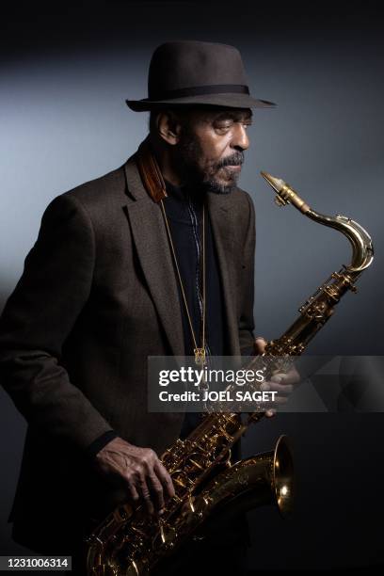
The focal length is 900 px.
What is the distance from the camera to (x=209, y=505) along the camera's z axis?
2611 millimetres

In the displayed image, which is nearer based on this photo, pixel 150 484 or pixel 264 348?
pixel 150 484

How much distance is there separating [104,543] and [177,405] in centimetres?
44

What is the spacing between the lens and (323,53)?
12.5ft

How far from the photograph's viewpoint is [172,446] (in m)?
2.52

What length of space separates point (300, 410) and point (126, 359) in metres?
1.77

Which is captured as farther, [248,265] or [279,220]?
[279,220]

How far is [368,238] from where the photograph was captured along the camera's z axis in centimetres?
275

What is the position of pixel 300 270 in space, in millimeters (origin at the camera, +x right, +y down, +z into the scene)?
(471, -76, 3912)

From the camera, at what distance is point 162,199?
8.50 feet

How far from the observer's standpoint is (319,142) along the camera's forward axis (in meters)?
3.85

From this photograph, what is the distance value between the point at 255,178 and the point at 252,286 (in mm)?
1063

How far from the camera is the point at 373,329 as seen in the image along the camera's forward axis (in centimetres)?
395

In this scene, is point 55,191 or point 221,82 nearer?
point 221,82

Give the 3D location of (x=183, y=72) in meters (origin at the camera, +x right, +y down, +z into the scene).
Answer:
(-0.02, -0.59, 2.46)

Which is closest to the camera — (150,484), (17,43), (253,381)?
(150,484)

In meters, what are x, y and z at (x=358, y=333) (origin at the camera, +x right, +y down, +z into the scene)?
(0.73, 0.20, 3.96)

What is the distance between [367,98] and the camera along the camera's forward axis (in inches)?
150

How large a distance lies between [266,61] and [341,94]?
0.34 meters

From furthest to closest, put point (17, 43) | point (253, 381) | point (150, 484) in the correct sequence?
point (17, 43) → point (253, 381) → point (150, 484)

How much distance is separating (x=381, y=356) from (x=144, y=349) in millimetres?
1776

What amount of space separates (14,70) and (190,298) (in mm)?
1609

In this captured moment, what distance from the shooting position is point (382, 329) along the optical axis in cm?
395
